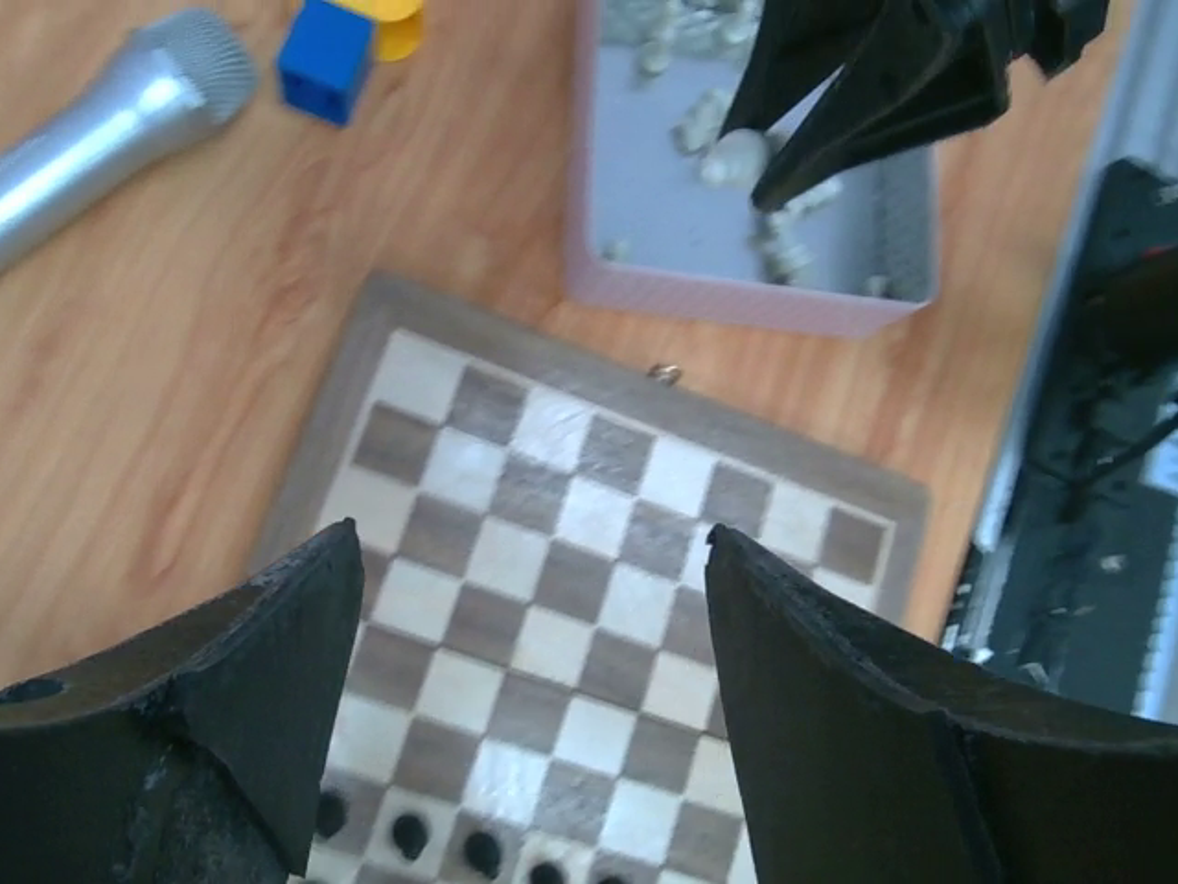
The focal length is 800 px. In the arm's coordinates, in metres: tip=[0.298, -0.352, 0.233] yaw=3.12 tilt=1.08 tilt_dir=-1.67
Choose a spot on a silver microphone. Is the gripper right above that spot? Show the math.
Silver microphone: at (172, 91)
Where the gripper would land: (458, 571)
Gap right in the picture ~ -0.126 m
Gap up in the picture ~ 0.190 m
Picture right, in the arm's axes = (cos(yaw), sin(yaw)) = (cos(3.12), sin(3.12)) = (-1.000, 0.022)
Picture up, in the arm's axes = (-sin(yaw), cos(yaw)) = (-0.022, -1.000)
Move = gap right * picture right + gap up * picture up = -0.126 * (-1.000, 0.022) + 0.190 * (-0.022, -1.000) = (0.122, -0.193) m
New position = tip + move = (0.298, -0.352) + (0.122, -0.193) = (0.420, -0.545) m
Length of the move = sqrt(0.122**2 + (-0.193)**2) = 0.228 m
Lined up (within 0.02 m)? 0.228 >= 0.02, so no
